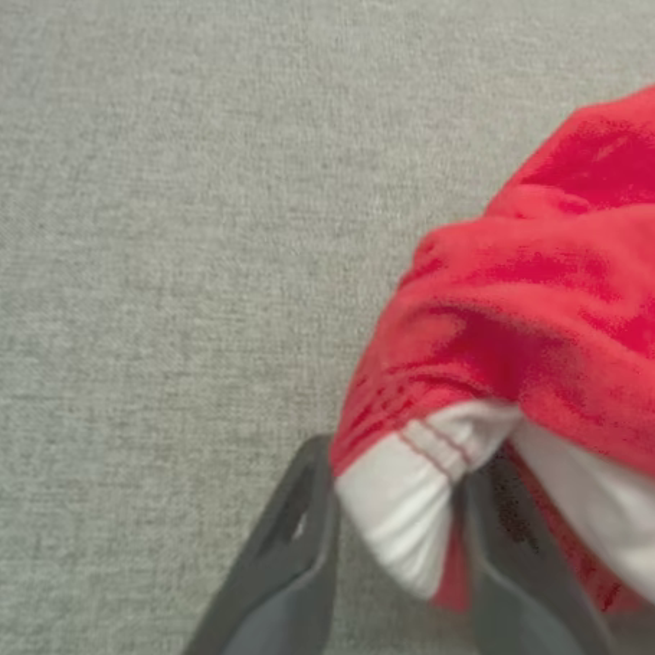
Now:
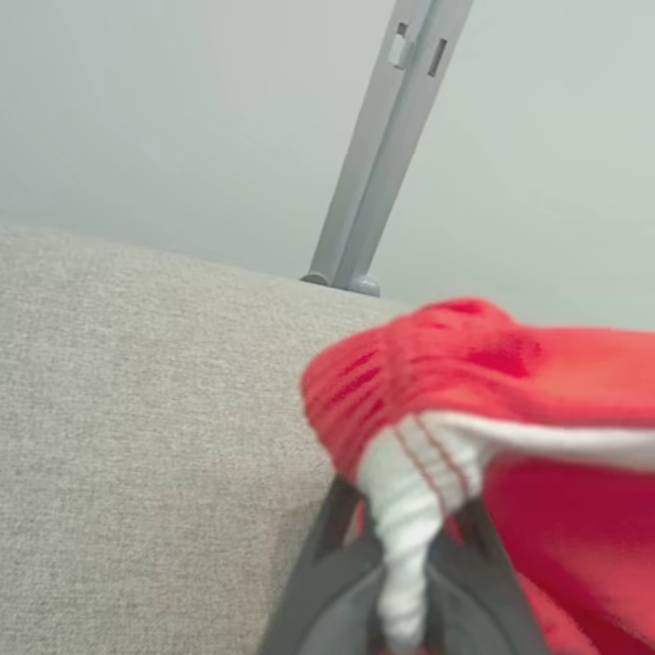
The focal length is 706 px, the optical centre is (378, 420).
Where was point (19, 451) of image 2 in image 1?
[318, 143]
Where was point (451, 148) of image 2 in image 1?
out of view
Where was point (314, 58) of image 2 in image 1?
out of view
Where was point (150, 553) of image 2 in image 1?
hidden
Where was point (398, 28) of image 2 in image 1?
out of view
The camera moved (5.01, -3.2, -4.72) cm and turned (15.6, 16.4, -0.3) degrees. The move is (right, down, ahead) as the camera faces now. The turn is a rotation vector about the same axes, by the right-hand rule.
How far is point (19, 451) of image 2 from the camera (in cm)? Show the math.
In image 1: (318, 143)
Lens distortion: small
With the camera's turn undone = (318, 143) rotated by (-15.6, -16.4, 0.3) degrees = (115, 338)
Shift in y = 338 - 451 = -113 px
Pixels from centre = 338 - 420 = -82 px
Depth = (focal length × move down - pixels from centre × move ahead) / shift = (706 × (-3.2) - (-82) × (-4.72)) / (-113) = (-2259.2 - 387.04) / (-113) = -2646.24 / (-113) = 23.4 cm
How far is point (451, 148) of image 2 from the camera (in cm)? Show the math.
In image 1: out of view, so can't triangulate
Estimated depth ≈ 70.5 cm
